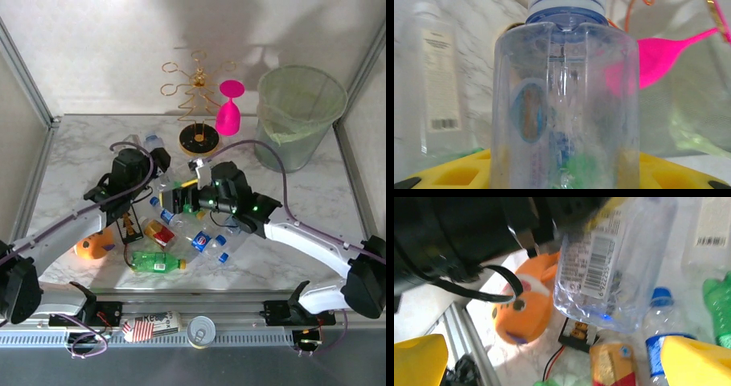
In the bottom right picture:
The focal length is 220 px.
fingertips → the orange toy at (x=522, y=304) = 27.0 cm
